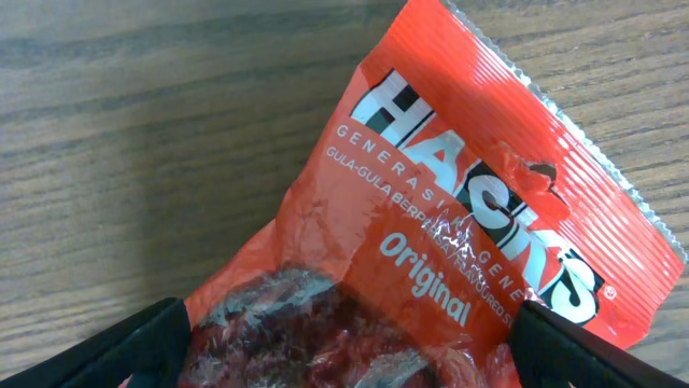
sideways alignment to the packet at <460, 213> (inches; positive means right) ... 1
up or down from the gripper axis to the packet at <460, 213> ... up
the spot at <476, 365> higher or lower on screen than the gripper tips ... lower
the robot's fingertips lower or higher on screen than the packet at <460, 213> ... lower
